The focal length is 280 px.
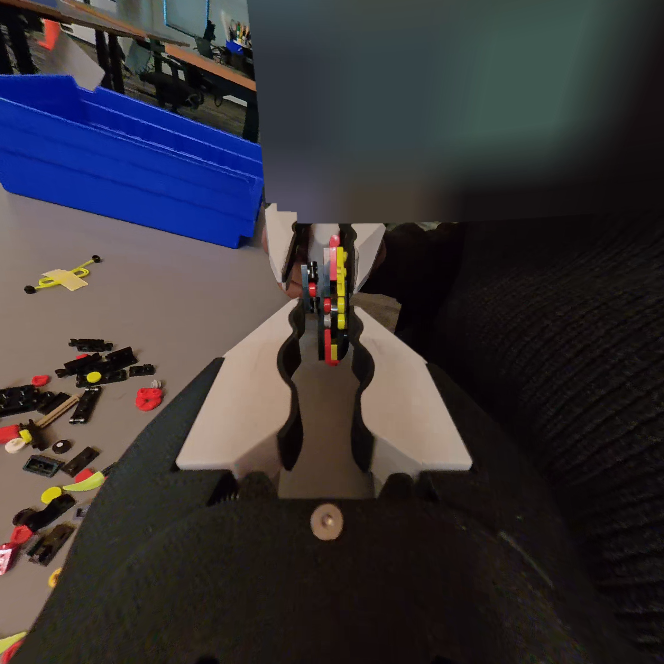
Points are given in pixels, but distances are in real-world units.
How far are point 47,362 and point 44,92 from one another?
1.345ft

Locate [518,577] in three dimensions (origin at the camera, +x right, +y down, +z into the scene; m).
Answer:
(0.029, 0.039, 0.044)

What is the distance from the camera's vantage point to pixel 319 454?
0.223 meters

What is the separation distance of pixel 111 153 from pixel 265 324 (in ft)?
1.145

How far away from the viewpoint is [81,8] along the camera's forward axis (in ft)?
8.752

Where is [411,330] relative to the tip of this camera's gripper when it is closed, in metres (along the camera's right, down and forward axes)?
(0.104, 0.013, 0.212)

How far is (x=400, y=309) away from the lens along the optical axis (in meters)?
0.441

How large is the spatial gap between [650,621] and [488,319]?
0.142m

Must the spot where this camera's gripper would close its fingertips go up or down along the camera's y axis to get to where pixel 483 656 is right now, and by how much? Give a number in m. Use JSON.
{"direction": "down", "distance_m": 0.058}

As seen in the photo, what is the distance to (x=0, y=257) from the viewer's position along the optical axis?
0.260 meters

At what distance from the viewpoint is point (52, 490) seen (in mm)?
154

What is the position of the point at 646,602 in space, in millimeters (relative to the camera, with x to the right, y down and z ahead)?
(113, 97, 100)

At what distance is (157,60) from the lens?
347.4 centimetres

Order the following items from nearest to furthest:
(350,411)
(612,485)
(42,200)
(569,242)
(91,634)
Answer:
1. (91,634)
2. (612,485)
3. (569,242)
4. (350,411)
5. (42,200)

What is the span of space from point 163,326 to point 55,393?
92 millimetres

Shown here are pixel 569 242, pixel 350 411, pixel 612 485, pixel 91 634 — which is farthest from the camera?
pixel 350 411

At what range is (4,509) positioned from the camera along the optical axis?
0.145 meters

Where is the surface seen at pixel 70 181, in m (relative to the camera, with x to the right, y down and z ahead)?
(-0.306, -0.176, 0.326)

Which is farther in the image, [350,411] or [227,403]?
[350,411]

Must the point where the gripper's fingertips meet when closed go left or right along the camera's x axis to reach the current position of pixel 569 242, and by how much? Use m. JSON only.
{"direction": "right", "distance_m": 0.125}

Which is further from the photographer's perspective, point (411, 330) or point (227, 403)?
point (411, 330)

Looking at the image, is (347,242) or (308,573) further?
(347,242)

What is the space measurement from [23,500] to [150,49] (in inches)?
186.43

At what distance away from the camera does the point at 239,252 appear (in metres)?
0.407

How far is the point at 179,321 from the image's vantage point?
275mm

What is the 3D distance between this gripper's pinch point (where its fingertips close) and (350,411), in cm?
14.5

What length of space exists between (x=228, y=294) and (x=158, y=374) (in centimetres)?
12.9
